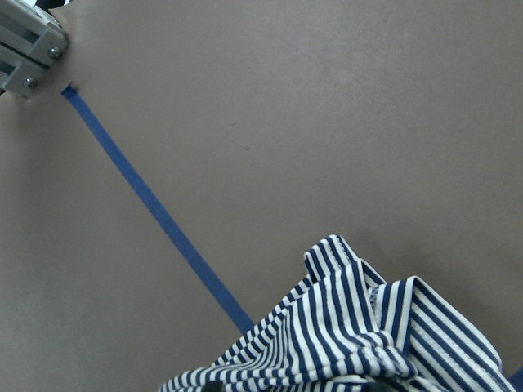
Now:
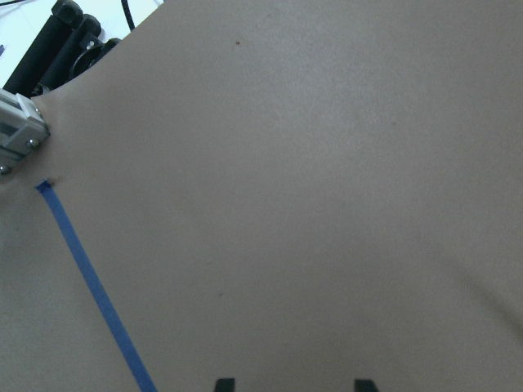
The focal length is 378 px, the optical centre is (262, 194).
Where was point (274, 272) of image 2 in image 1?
[297, 121]
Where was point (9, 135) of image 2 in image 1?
[32, 43]
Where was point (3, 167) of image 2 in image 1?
[30, 79]
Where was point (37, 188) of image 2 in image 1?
[63, 93]
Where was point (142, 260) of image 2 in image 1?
[168, 138]
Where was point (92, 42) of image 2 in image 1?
out of view
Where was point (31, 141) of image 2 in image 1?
[53, 50]
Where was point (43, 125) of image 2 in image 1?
[63, 33]
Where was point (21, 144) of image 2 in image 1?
[44, 54]
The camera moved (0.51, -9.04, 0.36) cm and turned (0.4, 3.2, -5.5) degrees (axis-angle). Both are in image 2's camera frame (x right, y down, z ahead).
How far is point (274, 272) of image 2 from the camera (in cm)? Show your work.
Match in image 1: (297, 121)
Lens distortion: small
With the camera's turn undone = (297, 121) rotated by (-0.4, -3.2, 5.5) degrees = (282, 127)
Disparity in y = 127 − 272 = -145 px
Pixels from centre = 127 − 194 = -67 px
Depth = (focal length × move down − pixels from centre × move ahead) ÷ disparity = (378 × (-9.04) − (-67) × 0.36) ÷ (-145) = (-3417.12 − (-24.12)) ÷ (-145) = -3393 ÷ (-145) = 23.4 cm
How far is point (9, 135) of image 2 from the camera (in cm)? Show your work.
Match in image 1: (32, 43)
Lens distortion: small
With the camera's turn undone = (32, 43) rotated by (-0.4, -3.2, 5.5) degrees = (19, 18)
Disparity in y = 18 − 135 = -117 px
Pixels from centre = 18 − 194 = -176 px
Depth = (focal length × move down − pixels from centre × move ahead) ÷ disparity = (378 × (-9.04) − (-176) × 0.36) ÷ (-117) = (-3417.12 − (-63.36)) ÷ (-117) = -3353.76 ÷ (-117) = 28.7 cm
